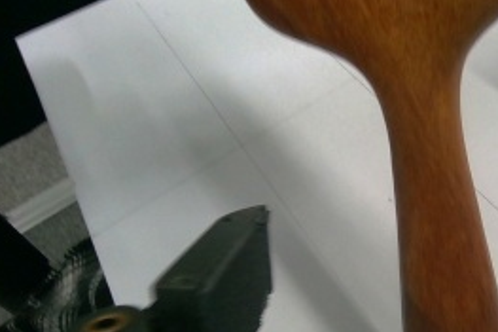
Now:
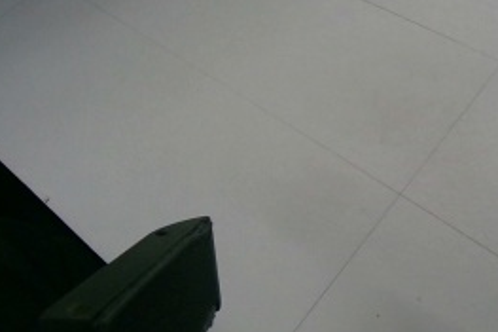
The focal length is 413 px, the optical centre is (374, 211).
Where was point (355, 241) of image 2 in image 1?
out of view
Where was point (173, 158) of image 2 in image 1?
out of view
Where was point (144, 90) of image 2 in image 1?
out of view
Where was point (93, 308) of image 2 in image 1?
on the gripper
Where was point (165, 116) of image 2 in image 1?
out of view
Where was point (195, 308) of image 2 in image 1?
on the gripper
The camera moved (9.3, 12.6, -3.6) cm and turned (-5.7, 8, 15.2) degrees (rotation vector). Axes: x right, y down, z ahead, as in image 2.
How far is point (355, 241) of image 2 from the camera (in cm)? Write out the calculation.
Same point in image 1: out of view, so can't triangulate
Estimated depth ≈ 19.0 cm
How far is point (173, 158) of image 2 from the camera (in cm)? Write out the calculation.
Same point in image 1: out of view, so can't triangulate
Estimated depth ≈ 22.0 cm
